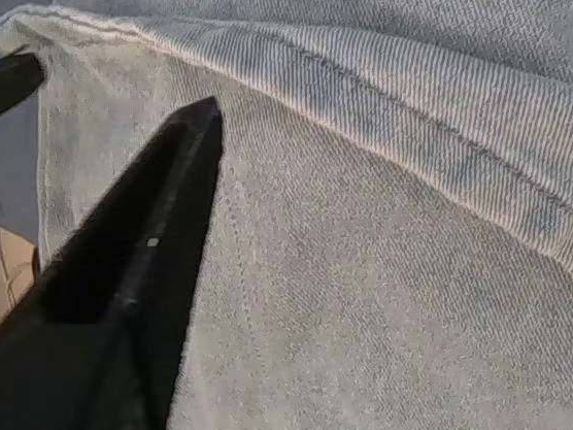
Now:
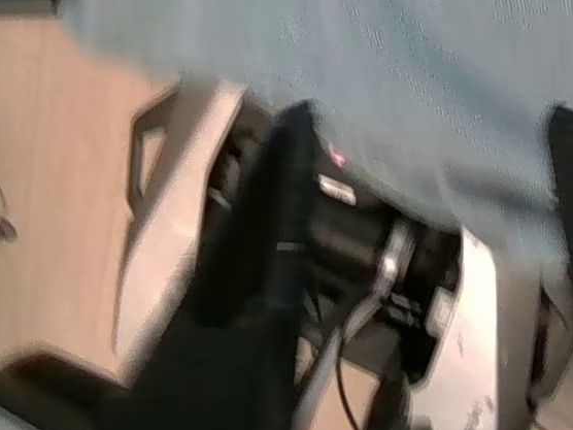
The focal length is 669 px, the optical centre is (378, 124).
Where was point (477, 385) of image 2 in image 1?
out of view
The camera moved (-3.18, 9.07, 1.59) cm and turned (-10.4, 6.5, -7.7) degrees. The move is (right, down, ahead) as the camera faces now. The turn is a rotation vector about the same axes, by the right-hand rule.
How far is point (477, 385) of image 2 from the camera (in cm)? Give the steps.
Match in image 1: out of view, so can't triangulate
Depth ≈ 74.8 cm
